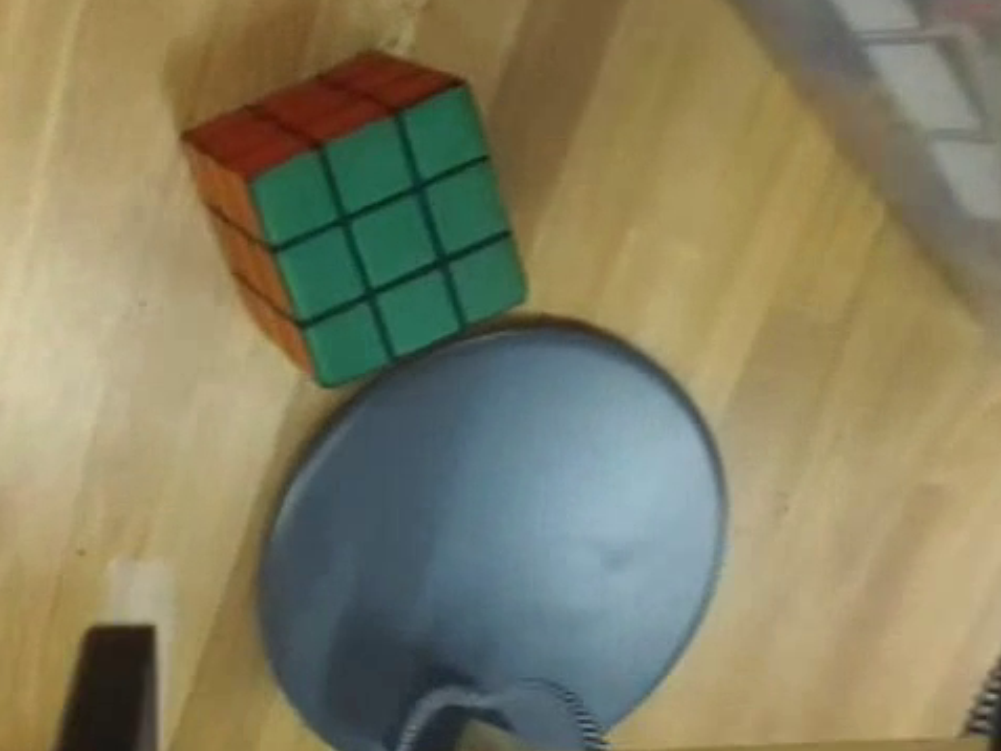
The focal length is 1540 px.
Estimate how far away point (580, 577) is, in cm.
46.2
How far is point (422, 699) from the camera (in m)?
0.465
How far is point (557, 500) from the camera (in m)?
0.448
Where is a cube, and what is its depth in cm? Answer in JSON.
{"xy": [349, 189], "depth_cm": 34.1}
